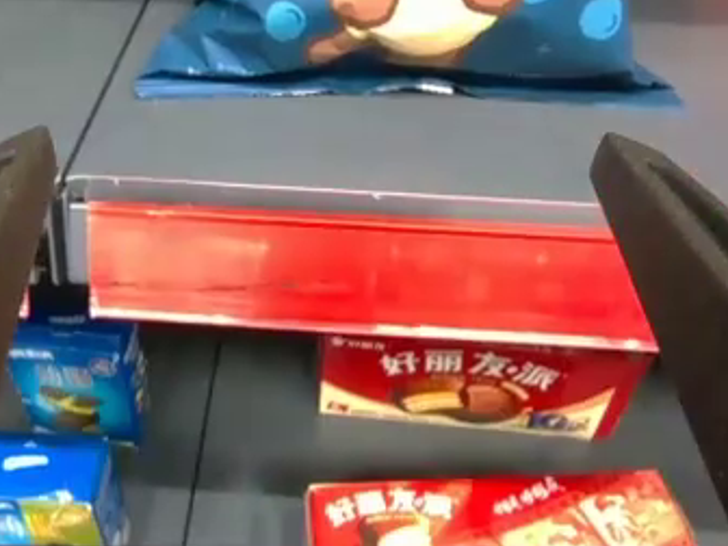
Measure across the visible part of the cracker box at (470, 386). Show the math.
Physical size ≈ 24.3 cm
Endpoints: (322, 378), (629, 396)
Apparent size = √((629 − 322)² + (396 − 378)²) = 308 px
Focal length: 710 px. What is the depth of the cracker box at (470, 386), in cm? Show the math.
Depth = focal length × physical size ÷ apparent size = 710 × 24.3 ÷ 308 = 56.0 cm
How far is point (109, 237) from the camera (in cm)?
24.0
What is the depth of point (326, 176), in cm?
24.3
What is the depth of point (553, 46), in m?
0.264
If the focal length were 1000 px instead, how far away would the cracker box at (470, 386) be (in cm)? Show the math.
Depth = focal length × physical size ÷ apparent size = 1000 × 24.3 ÷ 308 = 78.9 cm
